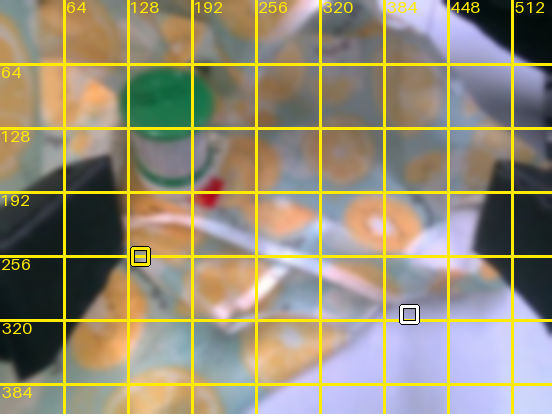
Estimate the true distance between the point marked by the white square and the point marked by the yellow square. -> Around 149 millimetres, point to point.
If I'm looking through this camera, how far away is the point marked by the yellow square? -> I'd say 185 millimetres.
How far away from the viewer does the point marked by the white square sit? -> Looks like 210 millimetres.
